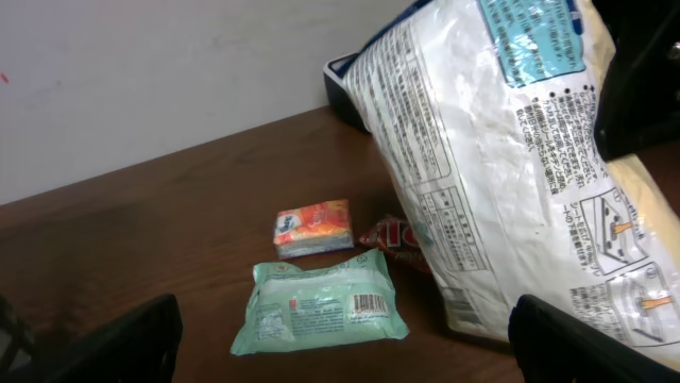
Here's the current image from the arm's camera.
Input: Give me the range from the camera to the red wrapper at x=398, y=231. Answer in centimetres.
Output: 31.3cm.
Input: I'd like the distance from the camera to the surface at x=22, y=296. Answer in centimetres.
Output: 34.9cm.
Input: From the camera, how far is the surface at x=417, y=161? Answer in centimetres.
Output: 17.3cm.
Input: The surface at x=610, y=78 closer than the surface at x=302, y=353? Reply YES or NO.
Output: YES.
